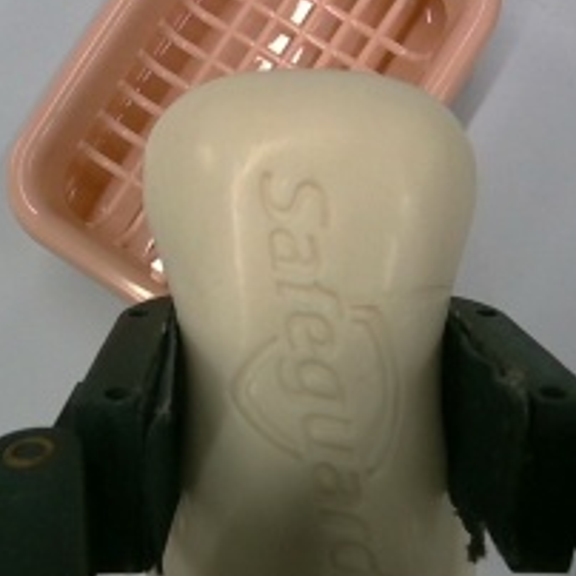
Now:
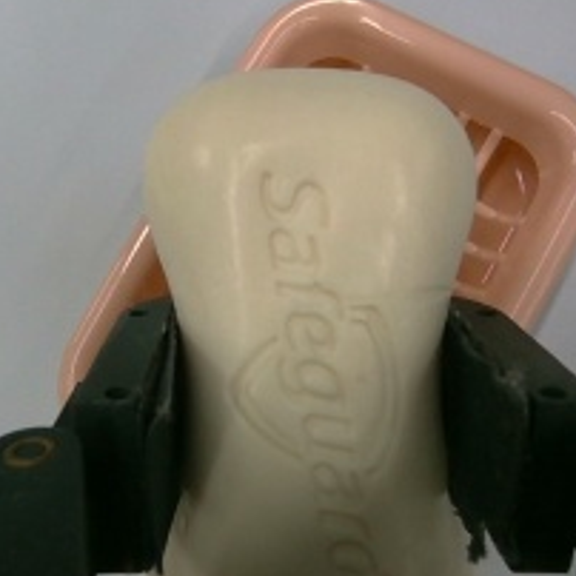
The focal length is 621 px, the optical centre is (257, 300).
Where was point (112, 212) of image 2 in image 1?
[62, 44]
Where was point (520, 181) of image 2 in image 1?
[429, 21]
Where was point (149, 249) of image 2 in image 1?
[92, 59]
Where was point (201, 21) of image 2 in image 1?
out of view
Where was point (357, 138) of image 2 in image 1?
moved
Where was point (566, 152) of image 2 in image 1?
out of view
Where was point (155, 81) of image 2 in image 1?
out of view
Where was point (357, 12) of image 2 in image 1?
out of view
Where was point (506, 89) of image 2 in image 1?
out of view
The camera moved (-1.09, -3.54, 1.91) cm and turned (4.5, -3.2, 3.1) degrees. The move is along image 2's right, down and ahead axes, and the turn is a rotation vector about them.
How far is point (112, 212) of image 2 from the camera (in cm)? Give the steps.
Match in image 1: (62, 44)
Lens distortion: small
Corrected for the turn = (62, 44) rotated by (-4.5, 3.2, -3.1) degrees = (93, 112)
Parallax in y = 112 − 212 = -100 px
Pixels from centre = 112 − 300 = -188 px
Depth = (focal length × move down − pixels from centre × move ahead) / parallax = (621 × (-3.54) − (-188) × 1.91) / (-100) = (-2198.34 − (-359.08)) / (-100) = -1839.26 / (-100) = 18.4 cm
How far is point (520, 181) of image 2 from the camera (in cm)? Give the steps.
Match in image 1: (429, 21)
Lens distortion: small
Corrected for the turn = (429, 21) rotated by (-4.5, 3.2, -3.1) degrees = (447, 64)
Parallax in y = 64 − 181 = -117 px
Pixels from centre = 64 − 300 = -236 px
Depth = (focal length × move down − pixels from centre × move ahead) / parallax = (621 × (-3.54) − (-236) × 1.91) / (-117) = (-2198.34 − (-450.76)) / (-117) = -1747.58 / (-117) = 14.9 cm
